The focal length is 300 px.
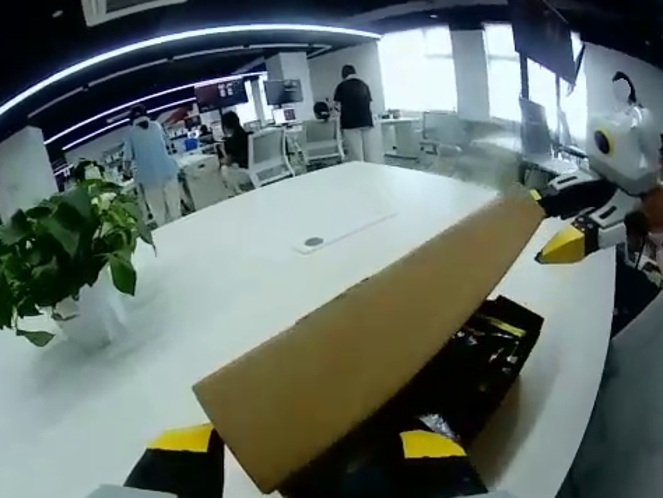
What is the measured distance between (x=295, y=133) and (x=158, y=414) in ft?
11.670

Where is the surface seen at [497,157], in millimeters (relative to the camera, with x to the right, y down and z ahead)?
(1349, -790, 2063)

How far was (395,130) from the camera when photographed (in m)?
4.583

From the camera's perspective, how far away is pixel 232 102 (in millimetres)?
2904

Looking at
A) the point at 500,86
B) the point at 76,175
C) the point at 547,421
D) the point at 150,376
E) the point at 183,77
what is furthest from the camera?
the point at 183,77

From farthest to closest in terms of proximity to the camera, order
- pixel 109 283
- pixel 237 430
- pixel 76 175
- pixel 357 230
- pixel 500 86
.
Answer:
pixel 76 175 → pixel 500 86 → pixel 357 230 → pixel 109 283 → pixel 237 430

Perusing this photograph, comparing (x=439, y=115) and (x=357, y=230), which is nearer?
(x=357, y=230)

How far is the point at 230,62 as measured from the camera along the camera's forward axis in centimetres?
505.1

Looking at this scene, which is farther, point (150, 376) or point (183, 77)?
point (183, 77)

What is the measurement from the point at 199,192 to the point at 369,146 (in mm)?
2176

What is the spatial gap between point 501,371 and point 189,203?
3144 millimetres

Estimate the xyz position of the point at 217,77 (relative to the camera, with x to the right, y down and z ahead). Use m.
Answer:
(-2.396, -3.933, 5.437)

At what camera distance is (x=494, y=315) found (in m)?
0.277

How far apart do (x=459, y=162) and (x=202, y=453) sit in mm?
3246

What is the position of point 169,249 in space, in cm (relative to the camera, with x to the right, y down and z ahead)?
(-44.4, -1.0, 73.2)

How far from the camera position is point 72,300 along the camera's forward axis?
32.3cm

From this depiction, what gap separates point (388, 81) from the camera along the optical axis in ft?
15.515

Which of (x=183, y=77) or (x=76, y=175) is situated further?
(x=183, y=77)

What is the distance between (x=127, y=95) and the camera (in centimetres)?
438.6

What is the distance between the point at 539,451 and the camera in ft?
0.635

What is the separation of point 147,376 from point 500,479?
18.31 inches

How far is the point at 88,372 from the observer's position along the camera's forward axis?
0.341m

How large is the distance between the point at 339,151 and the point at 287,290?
319.0 cm
